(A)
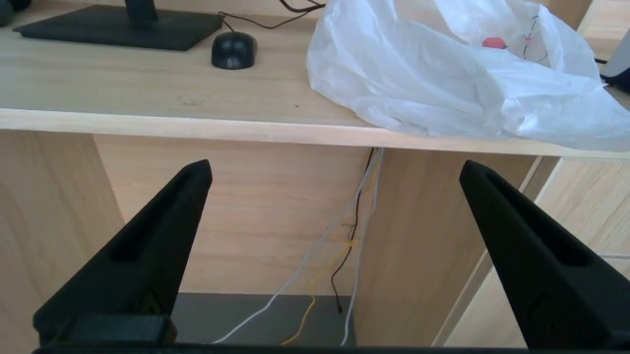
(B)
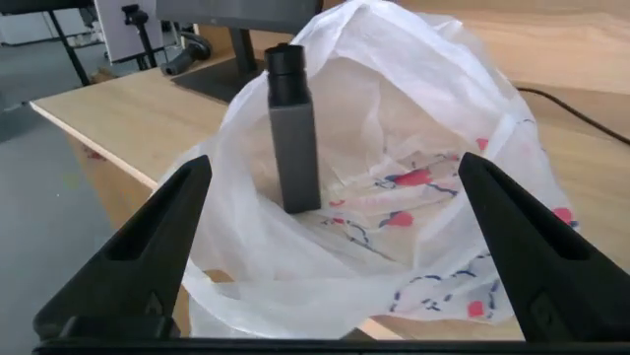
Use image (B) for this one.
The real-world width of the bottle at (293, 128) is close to 34 mm.
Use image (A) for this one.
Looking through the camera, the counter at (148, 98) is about 288 mm away.
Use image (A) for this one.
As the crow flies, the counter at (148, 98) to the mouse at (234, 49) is 125 mm.
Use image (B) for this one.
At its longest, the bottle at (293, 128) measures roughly 143 mm.
